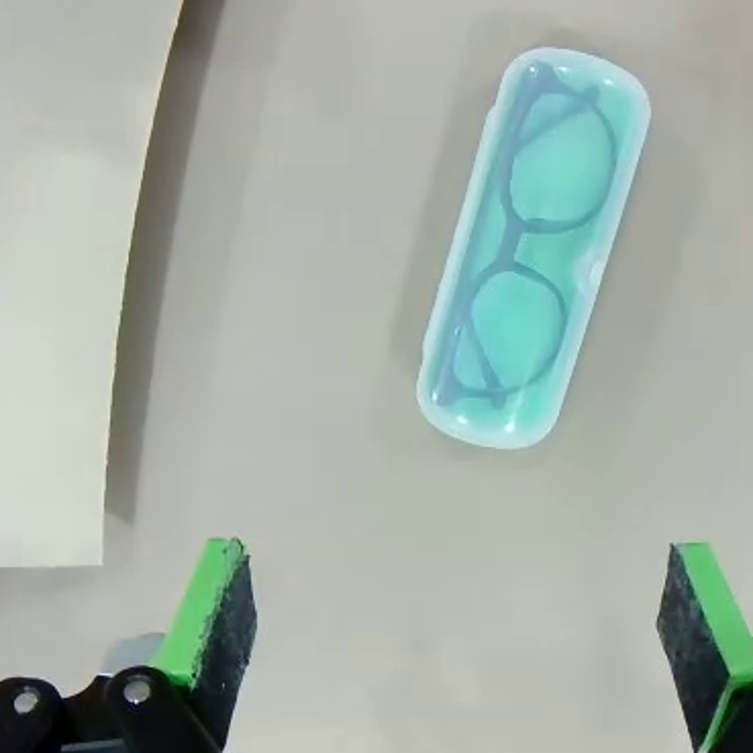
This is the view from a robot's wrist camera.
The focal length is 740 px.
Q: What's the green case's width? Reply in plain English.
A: Measured across, the green case comes to 0.063 m.
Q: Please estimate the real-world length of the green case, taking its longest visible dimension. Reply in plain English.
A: A ruler laid along the green case would read about 0.170 m.
